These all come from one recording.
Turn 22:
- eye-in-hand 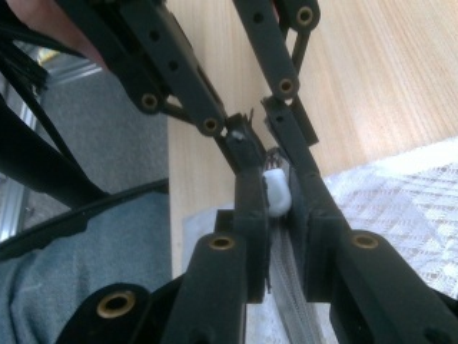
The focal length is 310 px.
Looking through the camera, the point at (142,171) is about 39.5 inches away.
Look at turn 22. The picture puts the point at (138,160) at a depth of 40.3 inches.
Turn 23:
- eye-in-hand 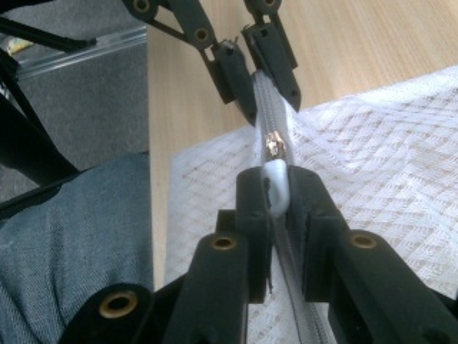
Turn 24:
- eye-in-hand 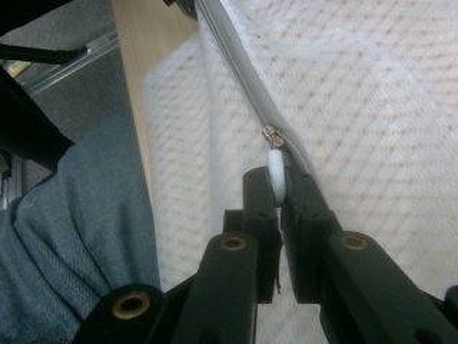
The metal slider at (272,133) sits 4.9 inches from the camera.
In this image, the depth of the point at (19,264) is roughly 9.3 inches.
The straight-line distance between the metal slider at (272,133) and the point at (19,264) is 8.7 inches.
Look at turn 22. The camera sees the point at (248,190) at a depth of 3.3 inches.
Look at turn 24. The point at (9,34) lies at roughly 59.3 inches from the camera.
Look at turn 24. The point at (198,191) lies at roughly 6.2 inches from the camera.
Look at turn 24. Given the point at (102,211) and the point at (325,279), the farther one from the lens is the point at (102,211).
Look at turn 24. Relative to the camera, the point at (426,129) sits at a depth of 5.1 inches.
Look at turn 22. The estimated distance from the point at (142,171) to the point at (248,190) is 37.9 inches.
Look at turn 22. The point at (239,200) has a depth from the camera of 3.1 inches.
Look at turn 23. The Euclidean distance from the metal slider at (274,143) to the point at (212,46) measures 2.0 inches.
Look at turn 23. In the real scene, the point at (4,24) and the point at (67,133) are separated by 17.5 inches, point to point.
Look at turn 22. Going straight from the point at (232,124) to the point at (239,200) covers 2.0 inches.
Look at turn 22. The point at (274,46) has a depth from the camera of 4.1 inches.
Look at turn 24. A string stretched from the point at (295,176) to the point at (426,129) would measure 3.0 inches.
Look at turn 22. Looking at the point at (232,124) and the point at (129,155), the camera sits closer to the point at (232,124).
